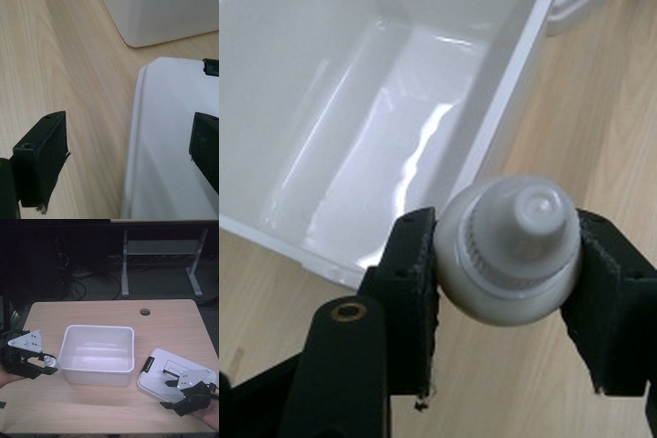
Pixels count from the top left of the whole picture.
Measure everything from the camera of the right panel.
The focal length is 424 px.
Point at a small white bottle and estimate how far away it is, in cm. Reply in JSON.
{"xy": [509, 248], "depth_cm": 7.9}
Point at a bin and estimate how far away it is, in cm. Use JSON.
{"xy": [245, 166], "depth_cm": 30.1}
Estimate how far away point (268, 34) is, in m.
0.284
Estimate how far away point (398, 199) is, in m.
0.325
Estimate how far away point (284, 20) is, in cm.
29.2
